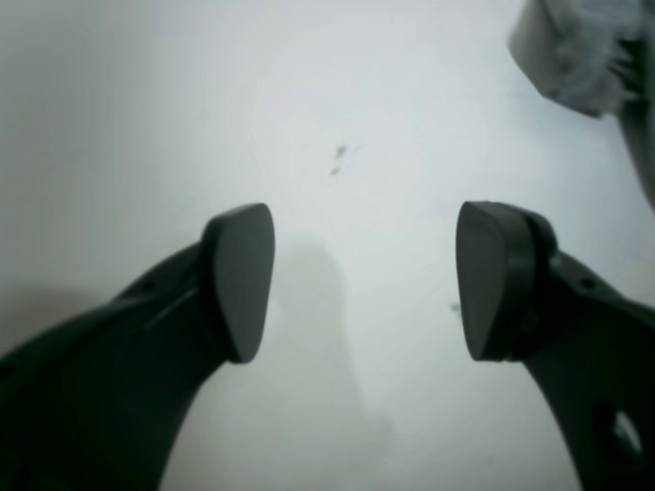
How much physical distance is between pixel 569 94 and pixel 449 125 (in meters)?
0.10

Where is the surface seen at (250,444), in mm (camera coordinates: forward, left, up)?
(165, 33, -87)

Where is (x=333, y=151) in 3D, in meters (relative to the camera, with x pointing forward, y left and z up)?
(0.234, -0.005, 0.059)

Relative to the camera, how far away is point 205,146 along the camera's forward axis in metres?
0.24

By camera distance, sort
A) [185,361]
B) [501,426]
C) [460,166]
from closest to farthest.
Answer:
[185,361] → [501,426] → [460,166]

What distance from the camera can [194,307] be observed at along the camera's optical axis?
83 mm

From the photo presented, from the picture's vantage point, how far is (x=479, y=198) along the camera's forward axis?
8.47 inches

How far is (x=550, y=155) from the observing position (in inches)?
8.92

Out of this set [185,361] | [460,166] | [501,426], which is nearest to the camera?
[185,361]

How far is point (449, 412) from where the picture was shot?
6.56 inches

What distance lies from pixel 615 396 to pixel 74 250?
9.41 inches

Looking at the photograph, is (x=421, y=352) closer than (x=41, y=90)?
Yes

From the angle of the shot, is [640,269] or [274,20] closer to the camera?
[640,269]

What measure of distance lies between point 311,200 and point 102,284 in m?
0.12

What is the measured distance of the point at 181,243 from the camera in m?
0.21

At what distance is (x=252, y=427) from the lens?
0.552ft

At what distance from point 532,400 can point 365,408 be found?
0.08 m

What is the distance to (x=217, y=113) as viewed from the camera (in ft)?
0.83

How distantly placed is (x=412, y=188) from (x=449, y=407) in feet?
0.40

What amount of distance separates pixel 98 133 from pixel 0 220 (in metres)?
0.07

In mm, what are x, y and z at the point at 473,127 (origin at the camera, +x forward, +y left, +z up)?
(240, -98, 80)

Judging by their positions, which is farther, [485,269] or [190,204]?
[190,204]

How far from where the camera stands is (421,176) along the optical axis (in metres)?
0.22
